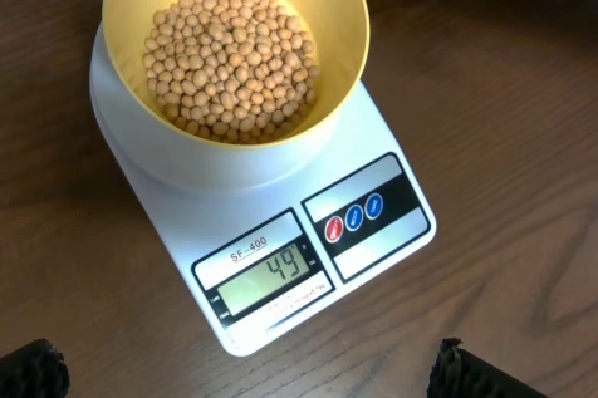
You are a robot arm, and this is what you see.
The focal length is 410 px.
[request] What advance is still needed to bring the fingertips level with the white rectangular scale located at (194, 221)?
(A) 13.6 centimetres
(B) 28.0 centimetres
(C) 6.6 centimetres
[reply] (A)
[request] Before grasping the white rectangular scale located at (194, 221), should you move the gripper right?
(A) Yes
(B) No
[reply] (B)
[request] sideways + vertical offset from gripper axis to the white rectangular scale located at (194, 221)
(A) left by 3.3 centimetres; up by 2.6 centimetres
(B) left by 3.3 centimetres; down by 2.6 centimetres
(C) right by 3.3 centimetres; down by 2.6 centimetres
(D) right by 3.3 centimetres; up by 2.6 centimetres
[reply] (B)
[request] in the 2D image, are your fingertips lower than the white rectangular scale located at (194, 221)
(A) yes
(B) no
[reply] (A)
